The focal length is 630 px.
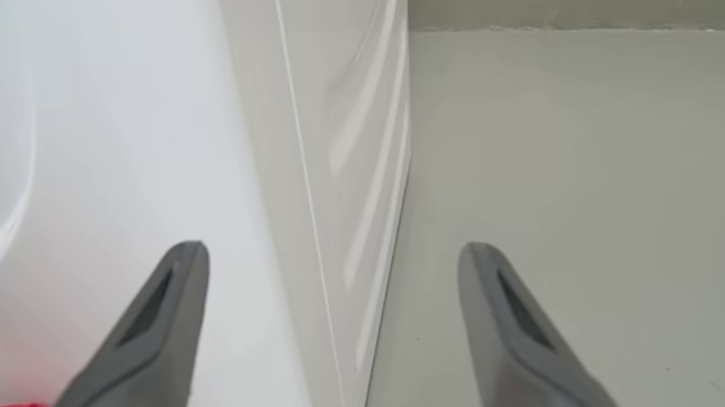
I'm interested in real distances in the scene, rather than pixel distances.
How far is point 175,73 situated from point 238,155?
3.6 cm

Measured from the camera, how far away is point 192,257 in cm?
9.1

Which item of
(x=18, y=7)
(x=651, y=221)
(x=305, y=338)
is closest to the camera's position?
(x=18, y=7)

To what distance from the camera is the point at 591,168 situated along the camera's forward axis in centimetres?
71.2

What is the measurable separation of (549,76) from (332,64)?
591mm

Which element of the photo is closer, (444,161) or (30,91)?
(30,91)

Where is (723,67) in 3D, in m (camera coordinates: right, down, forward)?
(0.462, -0.176, 0.833)

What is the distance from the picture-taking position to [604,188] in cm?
69.0

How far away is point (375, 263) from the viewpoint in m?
0.494

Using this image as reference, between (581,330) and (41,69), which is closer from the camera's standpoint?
(41,69)

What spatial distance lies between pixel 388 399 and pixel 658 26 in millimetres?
687

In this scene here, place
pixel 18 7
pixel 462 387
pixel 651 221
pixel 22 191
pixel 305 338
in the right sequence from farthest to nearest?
1. pixel 651 221
2. pixel 462 387
3. pixel 305 338
4. pixel 22 191
5. pixel 18 7

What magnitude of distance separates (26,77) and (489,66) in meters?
0.723

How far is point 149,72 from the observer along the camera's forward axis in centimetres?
19.1

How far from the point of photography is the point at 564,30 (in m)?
0.908

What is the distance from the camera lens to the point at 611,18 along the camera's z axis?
2.970 ft

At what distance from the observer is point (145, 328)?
0.081 m

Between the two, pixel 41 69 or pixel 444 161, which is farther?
pixel 444 161

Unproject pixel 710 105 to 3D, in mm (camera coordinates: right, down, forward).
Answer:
(414, -118, 778)

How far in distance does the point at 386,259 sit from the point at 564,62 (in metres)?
0.454

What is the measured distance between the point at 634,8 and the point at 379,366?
25.79 inches

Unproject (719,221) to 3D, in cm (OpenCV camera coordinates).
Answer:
(34.8, 1.7, 64.7)

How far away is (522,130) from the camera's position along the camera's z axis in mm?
761
